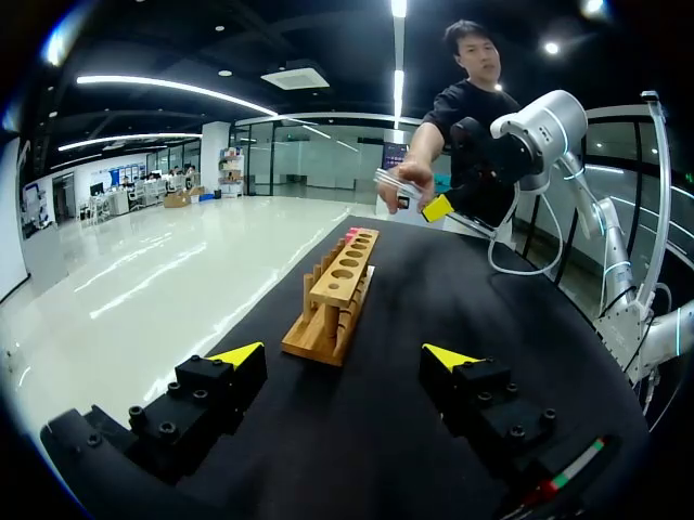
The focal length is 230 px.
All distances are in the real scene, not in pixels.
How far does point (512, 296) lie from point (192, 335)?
5.627ft

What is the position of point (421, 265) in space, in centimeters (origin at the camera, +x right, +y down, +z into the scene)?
(16.1, 0.3, 51.9)

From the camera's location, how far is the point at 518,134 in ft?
0.728

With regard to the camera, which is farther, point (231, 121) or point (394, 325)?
point (231, 121)

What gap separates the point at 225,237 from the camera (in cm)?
308.4

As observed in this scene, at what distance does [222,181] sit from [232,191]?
43.5 centimetres

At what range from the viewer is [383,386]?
204 millimetres

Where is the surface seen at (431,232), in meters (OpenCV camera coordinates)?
(0.313, -0.128, 0.868)

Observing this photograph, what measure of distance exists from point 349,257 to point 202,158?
6941 mm

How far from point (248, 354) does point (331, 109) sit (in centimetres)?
593.7

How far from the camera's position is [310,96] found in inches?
152.01

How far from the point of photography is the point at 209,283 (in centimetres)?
188.9

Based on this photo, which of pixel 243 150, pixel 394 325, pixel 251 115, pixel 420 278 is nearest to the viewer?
pixel 394 325

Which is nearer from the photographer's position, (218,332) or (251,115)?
(218,332)

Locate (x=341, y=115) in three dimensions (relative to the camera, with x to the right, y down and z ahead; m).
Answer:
(-0.279, -3.652, 4.730)

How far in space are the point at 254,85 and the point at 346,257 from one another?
4717mm

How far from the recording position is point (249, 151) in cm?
539.9

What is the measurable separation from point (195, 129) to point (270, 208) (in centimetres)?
384.7

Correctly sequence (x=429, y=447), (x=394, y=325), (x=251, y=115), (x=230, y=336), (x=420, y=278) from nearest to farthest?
(x=429, y=447) → (x=230, y=336) → (x=394, y=325) → (x=420, y=278) → (x=251, y=115)

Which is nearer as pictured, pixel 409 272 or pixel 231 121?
pixel 409 272

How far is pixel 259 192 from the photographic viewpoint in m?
5.840

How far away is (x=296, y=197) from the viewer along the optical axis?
5.490 metres

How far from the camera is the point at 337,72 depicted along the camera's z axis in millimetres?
2777
